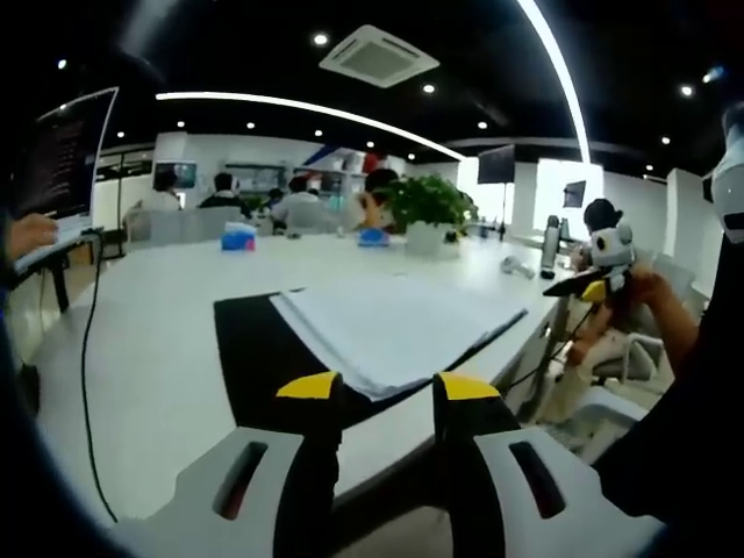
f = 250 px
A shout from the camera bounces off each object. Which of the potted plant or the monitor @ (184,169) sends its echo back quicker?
The potted plant.
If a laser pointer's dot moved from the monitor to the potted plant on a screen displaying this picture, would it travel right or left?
Right.
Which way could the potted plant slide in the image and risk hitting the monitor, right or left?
Left.
